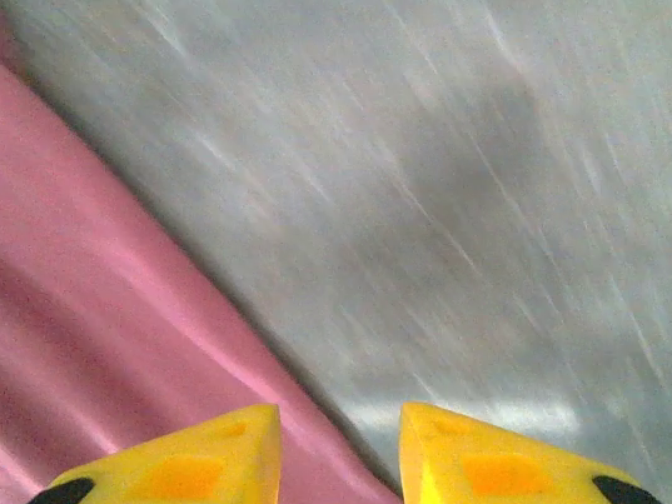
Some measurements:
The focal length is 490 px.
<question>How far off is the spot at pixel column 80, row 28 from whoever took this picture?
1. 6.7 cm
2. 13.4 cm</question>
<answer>2</answer>
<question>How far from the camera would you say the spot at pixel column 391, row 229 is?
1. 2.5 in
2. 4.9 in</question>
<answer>2</answer>
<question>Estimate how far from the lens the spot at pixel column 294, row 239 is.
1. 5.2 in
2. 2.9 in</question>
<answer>1</answer>
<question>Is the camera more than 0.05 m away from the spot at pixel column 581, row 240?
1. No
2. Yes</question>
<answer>2</answer>
